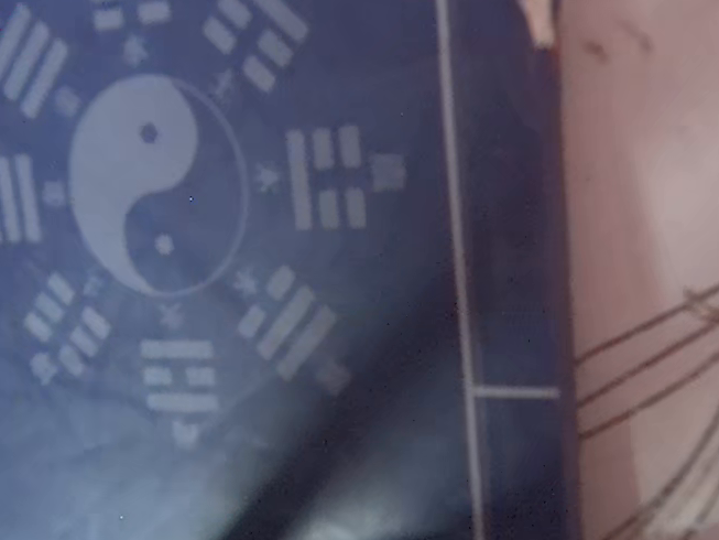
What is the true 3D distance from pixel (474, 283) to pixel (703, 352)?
2.6 centimeters.
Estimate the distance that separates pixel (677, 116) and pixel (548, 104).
1.3 centimeters.
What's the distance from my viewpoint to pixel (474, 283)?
7.7 centimeters.
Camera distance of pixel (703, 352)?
7.8 centimeters.
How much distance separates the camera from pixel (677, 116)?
7.3 centimeters.
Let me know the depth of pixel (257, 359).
8.7 centimeters.
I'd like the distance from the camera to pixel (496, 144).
7.3 centimeters.
